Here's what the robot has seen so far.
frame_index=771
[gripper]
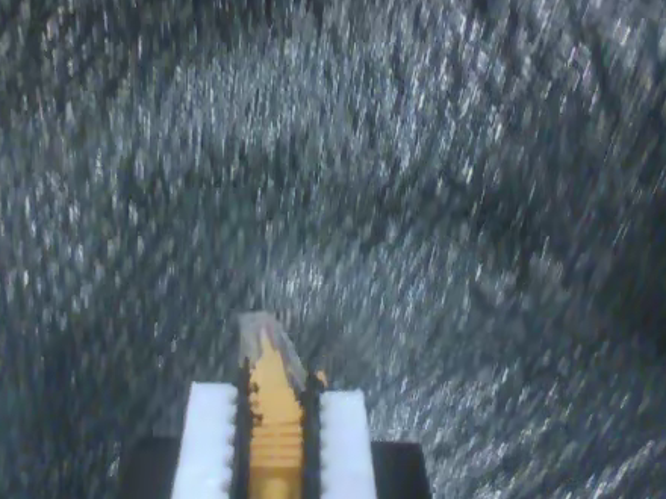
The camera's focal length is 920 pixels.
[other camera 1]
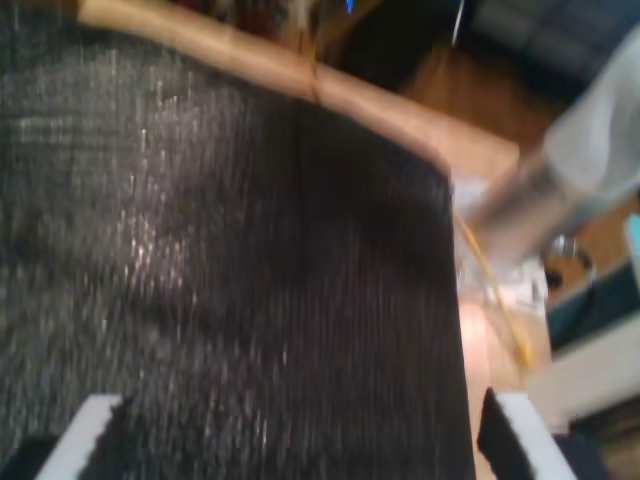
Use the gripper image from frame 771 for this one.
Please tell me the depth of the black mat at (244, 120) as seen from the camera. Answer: approx. 40.3 cm
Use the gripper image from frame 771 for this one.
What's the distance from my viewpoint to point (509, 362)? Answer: approx. 40.3 cm
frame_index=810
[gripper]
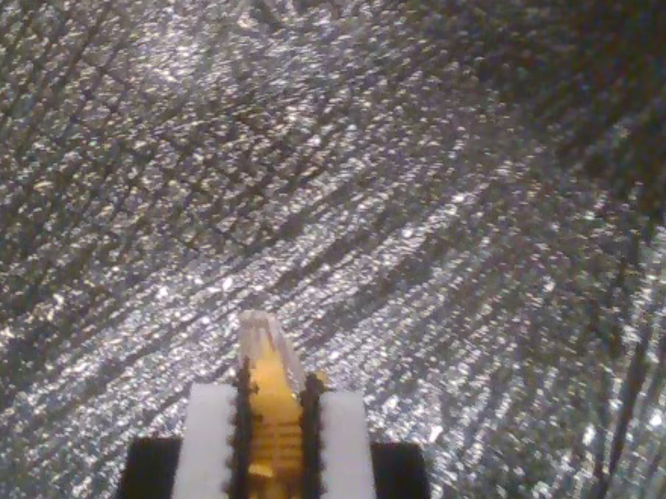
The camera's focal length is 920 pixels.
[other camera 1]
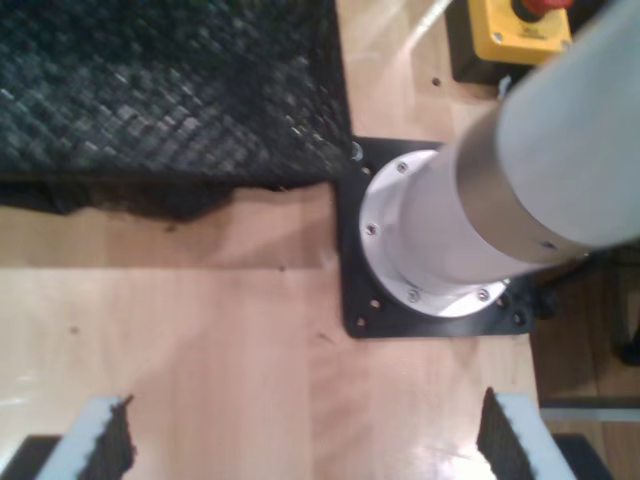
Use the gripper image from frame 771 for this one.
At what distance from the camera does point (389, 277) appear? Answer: approx. 40.3 cm
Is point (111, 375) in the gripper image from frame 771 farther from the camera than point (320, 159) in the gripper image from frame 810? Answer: yes
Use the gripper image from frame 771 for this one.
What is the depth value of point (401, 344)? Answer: approx. 40.1 cm
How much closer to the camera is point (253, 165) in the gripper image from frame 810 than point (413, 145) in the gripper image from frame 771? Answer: 10.1 cm
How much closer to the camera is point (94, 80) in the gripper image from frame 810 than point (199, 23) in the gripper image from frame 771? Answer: 11.6 cm
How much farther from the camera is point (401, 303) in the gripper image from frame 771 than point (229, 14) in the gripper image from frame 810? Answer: 11.1 cm
